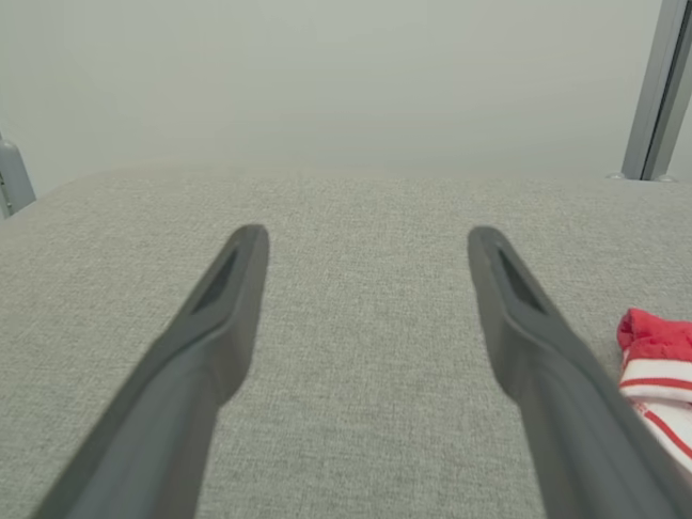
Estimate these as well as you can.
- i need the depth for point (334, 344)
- 0.274 meters.
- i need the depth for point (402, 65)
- 0.711 meters.
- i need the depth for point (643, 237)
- 0.345 meters.
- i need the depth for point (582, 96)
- 0.683 meters.
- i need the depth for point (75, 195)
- 0.468 meters.
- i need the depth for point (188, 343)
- 0.078 meters.
